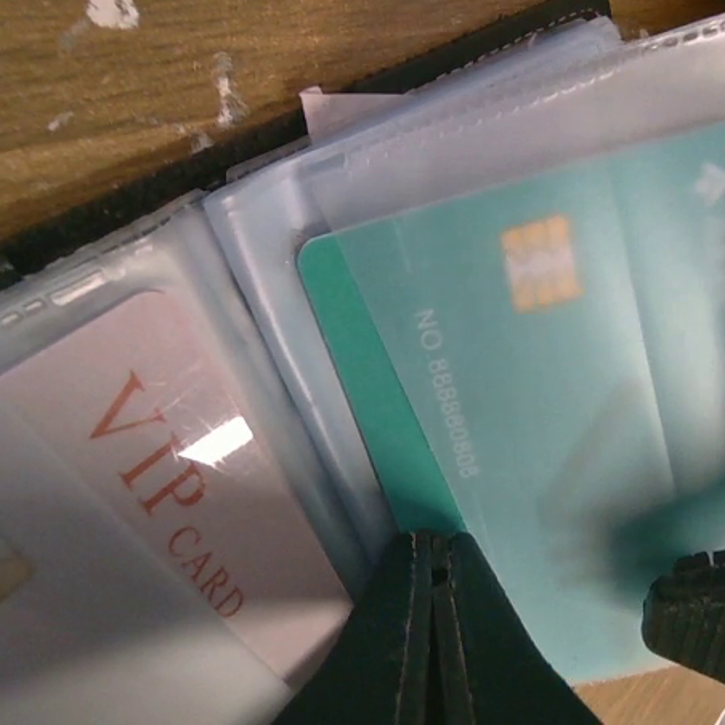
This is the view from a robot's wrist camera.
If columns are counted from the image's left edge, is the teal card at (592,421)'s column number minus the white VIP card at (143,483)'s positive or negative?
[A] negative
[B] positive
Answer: B
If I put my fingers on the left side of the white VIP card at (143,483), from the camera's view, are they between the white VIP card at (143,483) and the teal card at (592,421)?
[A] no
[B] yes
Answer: A
